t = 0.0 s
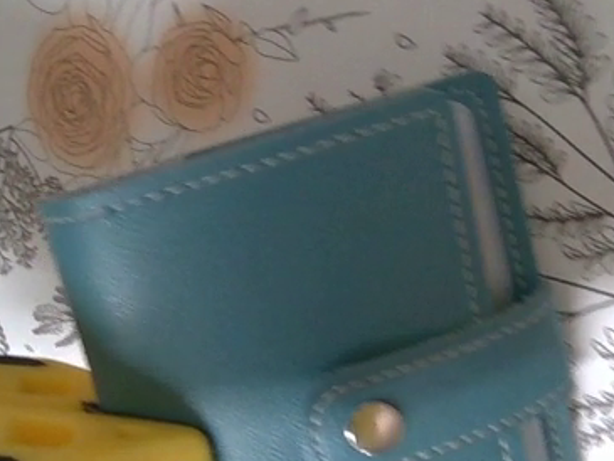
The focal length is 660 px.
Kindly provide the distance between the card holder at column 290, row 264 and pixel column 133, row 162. 9 centimeters.
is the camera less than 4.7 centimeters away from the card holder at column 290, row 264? Nope.
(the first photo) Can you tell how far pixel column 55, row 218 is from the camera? 10 centimeters.
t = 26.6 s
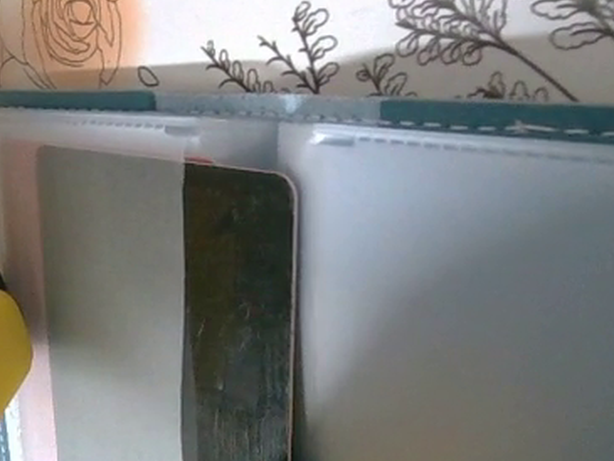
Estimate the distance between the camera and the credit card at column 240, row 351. 9 centimeters.
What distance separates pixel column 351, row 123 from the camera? 8 centimeters.
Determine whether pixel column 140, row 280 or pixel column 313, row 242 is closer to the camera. Pixel column 313, row 242.
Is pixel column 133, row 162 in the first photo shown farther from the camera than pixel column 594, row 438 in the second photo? Yep.
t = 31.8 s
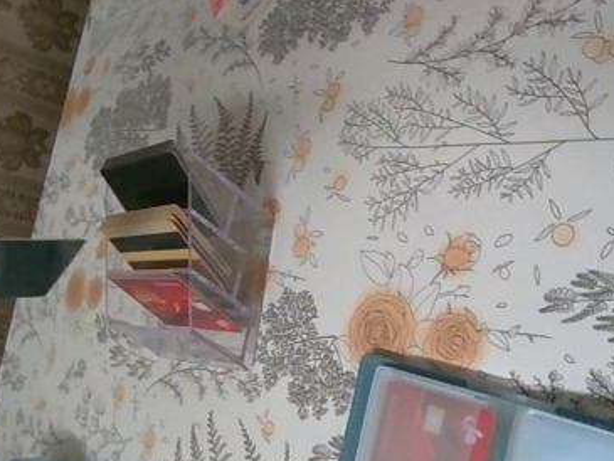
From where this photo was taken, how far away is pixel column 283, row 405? 35 centimeters.
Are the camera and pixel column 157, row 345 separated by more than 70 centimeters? Nope.
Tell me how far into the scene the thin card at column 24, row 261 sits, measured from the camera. 30 centimeters.
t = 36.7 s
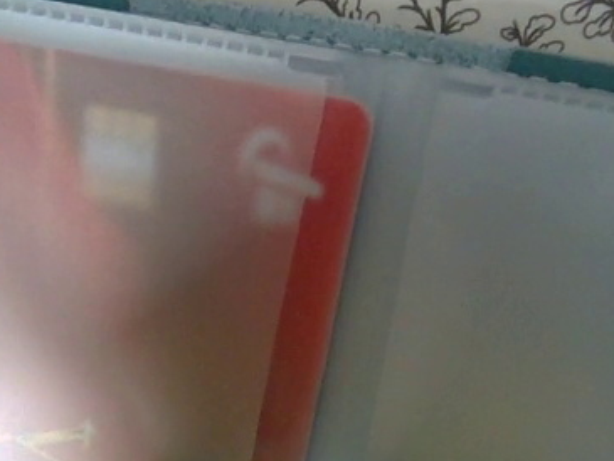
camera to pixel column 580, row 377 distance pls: 8 centimeters.
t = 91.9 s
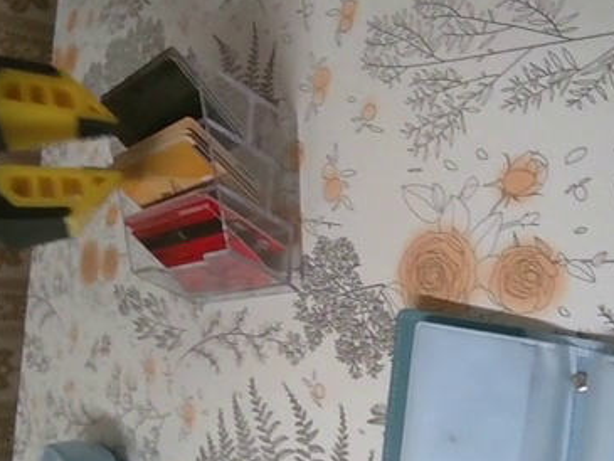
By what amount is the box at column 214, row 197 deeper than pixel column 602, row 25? 9 centimeters.
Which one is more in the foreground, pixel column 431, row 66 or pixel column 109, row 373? Pixel column 431, row 66.
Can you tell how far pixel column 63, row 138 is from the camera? 33 centimeters.
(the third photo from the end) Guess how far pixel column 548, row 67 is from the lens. 29 centimeters.
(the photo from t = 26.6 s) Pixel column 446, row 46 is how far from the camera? 8 centimeters.
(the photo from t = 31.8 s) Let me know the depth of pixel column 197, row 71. 50 centimeters.
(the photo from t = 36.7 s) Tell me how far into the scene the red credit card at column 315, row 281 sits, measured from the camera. 7 centimeters.
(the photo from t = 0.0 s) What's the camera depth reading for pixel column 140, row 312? 11 centimeters.
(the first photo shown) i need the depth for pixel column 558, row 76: 13 centimeters.
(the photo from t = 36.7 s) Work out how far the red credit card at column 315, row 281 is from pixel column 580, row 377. 3 centimeters.
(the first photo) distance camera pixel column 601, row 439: 13 centimeters.
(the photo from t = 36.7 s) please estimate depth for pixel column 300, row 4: 8 centimeters.
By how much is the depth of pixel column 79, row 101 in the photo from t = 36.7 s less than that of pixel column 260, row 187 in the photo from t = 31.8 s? 34 centimeters.
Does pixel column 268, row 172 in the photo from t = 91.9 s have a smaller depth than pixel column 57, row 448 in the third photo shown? Yep.
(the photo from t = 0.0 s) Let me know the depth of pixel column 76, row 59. 18 centimeters.
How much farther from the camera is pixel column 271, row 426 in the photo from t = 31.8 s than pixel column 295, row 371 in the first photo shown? 25 centimeters.
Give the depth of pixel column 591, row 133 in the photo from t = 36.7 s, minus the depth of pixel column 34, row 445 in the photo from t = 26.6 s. -8 centimeters.
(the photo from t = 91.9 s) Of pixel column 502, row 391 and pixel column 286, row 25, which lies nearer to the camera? Pixel column 502, row 391.
